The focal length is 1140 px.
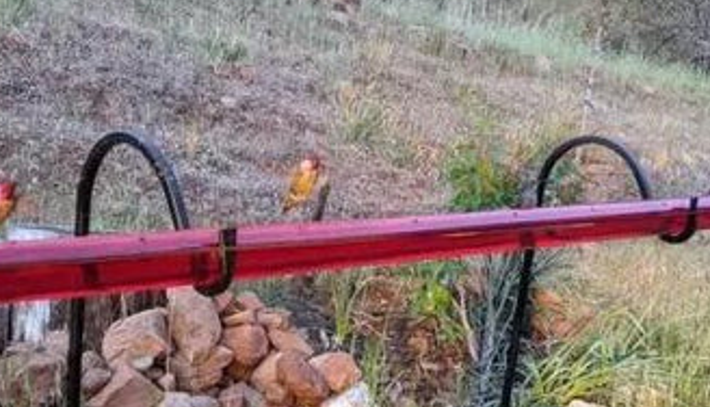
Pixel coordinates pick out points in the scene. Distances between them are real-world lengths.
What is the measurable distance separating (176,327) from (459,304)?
0.65 metres

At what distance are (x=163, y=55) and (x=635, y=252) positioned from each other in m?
2.34

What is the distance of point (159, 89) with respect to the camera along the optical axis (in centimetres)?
442

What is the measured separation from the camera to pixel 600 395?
237 cm

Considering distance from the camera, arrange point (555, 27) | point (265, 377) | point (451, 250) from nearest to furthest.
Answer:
1. point (451, 250)
2. point (265, 377)
3. point (555, 27)

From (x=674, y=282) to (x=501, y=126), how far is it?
1801 mm

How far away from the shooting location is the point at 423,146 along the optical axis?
4481 millimetres

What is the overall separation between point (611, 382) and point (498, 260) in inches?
14.0

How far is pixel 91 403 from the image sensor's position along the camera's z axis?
193 centimetres

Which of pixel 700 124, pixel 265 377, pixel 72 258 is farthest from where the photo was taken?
pixel 700 124

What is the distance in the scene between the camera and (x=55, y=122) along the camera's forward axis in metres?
3.90

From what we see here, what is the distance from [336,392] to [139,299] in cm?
44

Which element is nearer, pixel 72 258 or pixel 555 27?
pixel 72 258

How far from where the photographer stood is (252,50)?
5219 mm

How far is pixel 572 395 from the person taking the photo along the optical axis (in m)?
2.35

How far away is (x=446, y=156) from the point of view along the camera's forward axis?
4.21 m

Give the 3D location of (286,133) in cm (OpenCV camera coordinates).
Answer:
(-26, -27, 439)

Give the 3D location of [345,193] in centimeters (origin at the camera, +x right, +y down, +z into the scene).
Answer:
(-3, -3, 381)

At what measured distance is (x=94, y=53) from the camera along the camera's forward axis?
458 cm

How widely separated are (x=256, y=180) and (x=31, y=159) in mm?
711

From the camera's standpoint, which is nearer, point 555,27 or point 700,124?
point 700,124

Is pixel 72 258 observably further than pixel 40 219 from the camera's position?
No

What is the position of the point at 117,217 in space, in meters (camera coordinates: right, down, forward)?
(-0.60, 0.04, 2.93)
